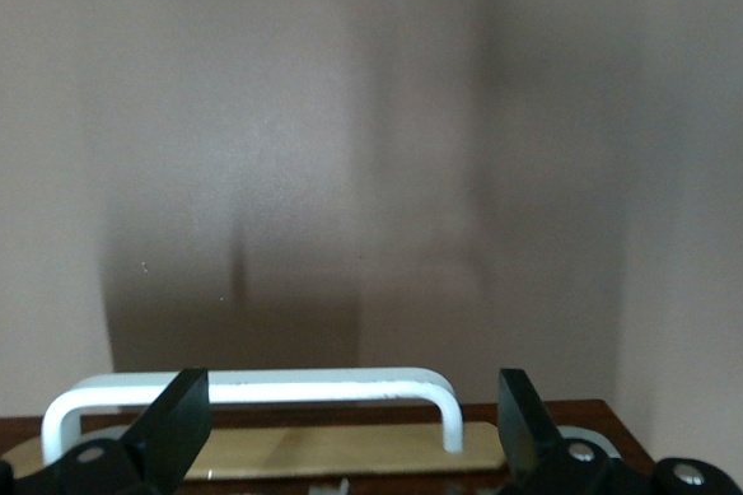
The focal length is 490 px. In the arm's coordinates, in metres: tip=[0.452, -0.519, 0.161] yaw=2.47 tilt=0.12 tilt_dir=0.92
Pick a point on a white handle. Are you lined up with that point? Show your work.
White handle: pixel (346, 383)
Going straight down, the gripper lands at: (369, 235)
Gap right in the image ≈ -0.006 m
Gap up in the image ≈ -0.019 m
Image right, in the arm's axes = (cos(yaw), sin(yaw)) = (cos(2.47), sin(2.47)) = (-0.783, 0.622)
Image up, in the arm's axes = (-sin(yaw), cos(yaw)) = (-0.622, -0.783)
Move = gap right * image right + gap up * image up = -0.006 * (-0.783, 0.622) + (-0.019) * (-0.622, -0.783) = (0.017, 0.011) m
Goal = tip + move = (0.452, -0.519) + (0.017, 0.011) = (0.469, -0.508) m
Distance to move = sqrt(0.017^2 + 0.011^2) = 0.02025 m
Lined up (within 0.02 m)? 0.02025 >= 0.02, so no
